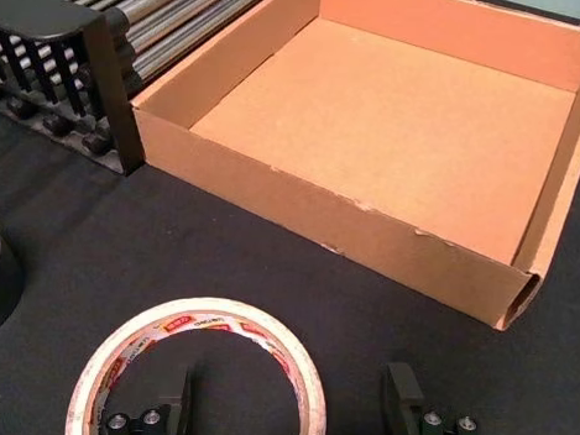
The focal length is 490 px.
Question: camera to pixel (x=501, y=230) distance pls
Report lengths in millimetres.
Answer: 240

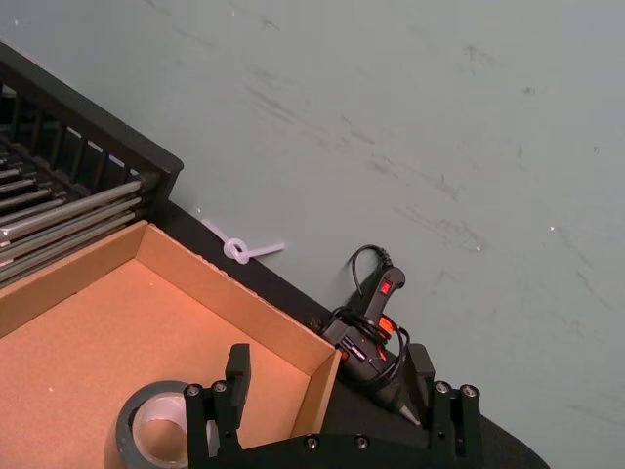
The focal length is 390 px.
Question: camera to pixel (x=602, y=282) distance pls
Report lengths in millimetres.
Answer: 339

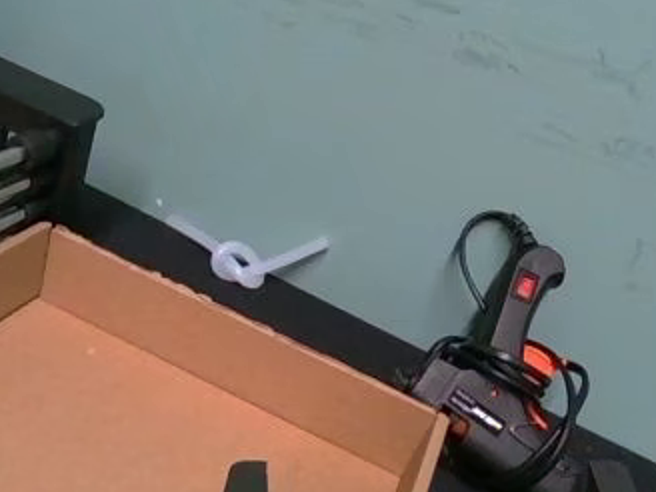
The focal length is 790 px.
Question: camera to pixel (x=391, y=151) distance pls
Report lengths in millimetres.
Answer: 409

